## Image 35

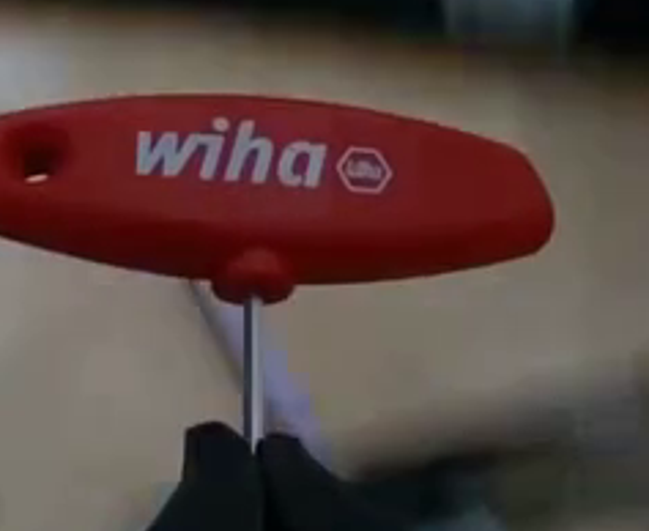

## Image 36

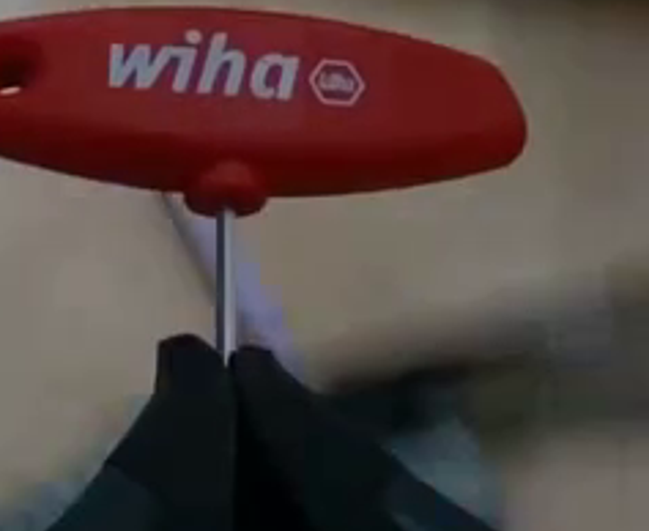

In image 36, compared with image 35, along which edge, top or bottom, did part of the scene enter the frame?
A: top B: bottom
B
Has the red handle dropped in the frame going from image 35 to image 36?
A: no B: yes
A
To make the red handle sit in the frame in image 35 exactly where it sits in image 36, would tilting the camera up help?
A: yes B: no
B
